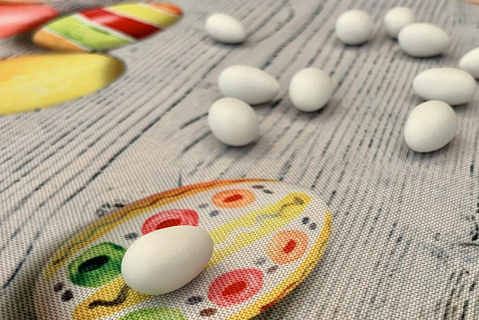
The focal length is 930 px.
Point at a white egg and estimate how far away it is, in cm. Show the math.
Location: (166, 259)
Endpoints: (123, 277), (212, 240)
Size in the image = √((212 - 123)² + (277 - 240)²) = 96 px
Physical size ≈ 2.2 cm
Distance = focal length × physical size / size in the image = 930 × 2.2 / 96 = 21.3 cm
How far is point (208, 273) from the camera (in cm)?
22.1
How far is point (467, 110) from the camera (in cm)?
27.2
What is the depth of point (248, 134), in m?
0.26
